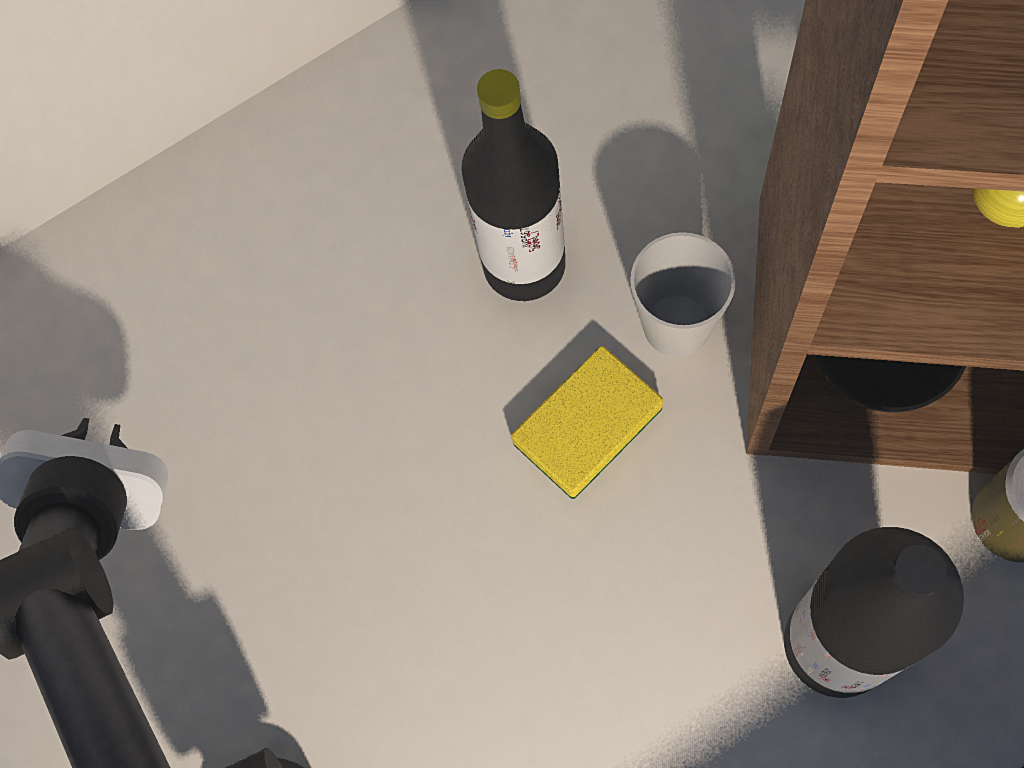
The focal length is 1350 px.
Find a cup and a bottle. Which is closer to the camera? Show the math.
Cup: pixel (681, 291), depth ≈ 119.7 cm
Bottle: pixel (514, 195), depth ≈ 103.2 cm
Depths: 103.2 < 119.7
Answer: bottle
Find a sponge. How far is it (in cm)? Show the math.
Location: (587, 421)
Endpoints: (540, 468), (635, 374)
Span in pixels = sqrt((635 - 540)^2 + (468 - 374)^2) = 134 px
Real span ≈ 11.6 cm
Distance = focal length * real span / span in pixels = 1350 * 11.6 / 134 = 116.9 cm
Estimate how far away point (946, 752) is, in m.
1.067
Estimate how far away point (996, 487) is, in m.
1.052
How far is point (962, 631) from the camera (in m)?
1.097
